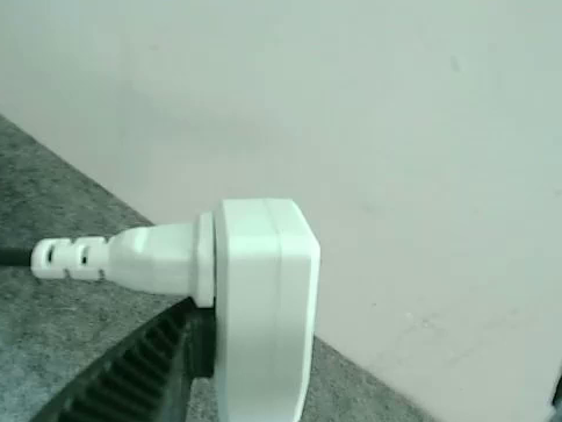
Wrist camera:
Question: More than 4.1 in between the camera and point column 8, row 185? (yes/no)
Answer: yes

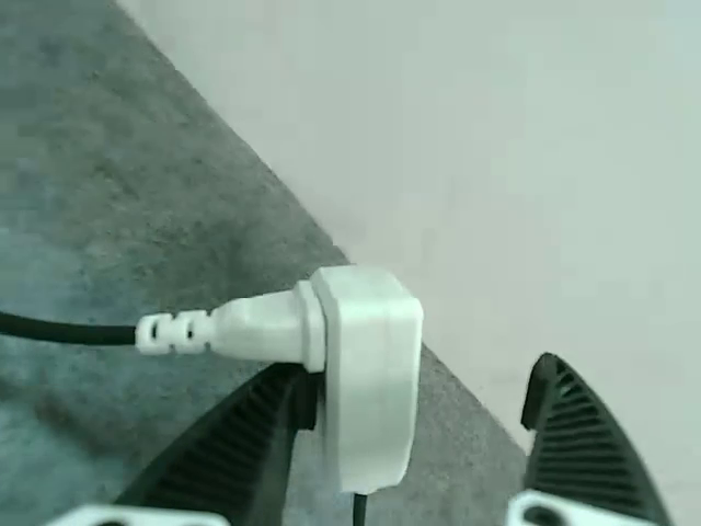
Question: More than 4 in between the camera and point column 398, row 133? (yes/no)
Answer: yes

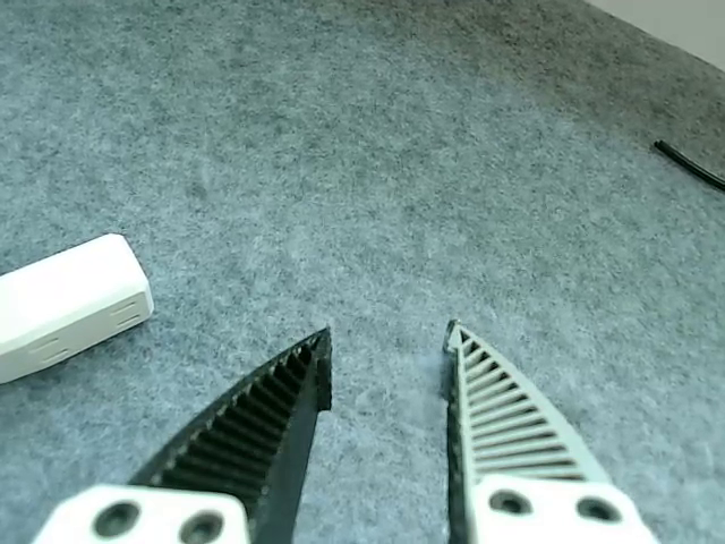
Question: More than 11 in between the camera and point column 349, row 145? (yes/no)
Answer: no

